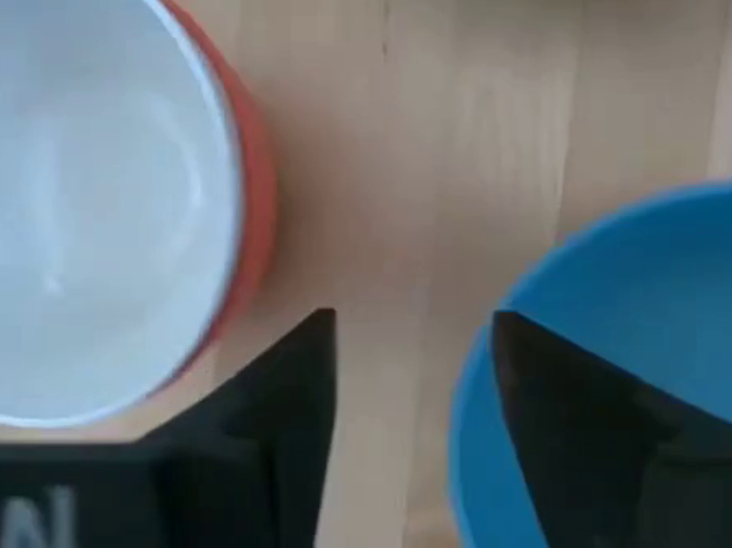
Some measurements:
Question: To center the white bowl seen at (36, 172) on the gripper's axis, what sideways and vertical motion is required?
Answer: left 14 centimetres and up 1 centimetre

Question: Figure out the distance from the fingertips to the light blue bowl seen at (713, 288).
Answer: about 14 centimetres

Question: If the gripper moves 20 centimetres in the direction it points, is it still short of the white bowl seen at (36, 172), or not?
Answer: no

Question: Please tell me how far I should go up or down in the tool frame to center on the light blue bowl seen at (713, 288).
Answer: down 2 centimetres

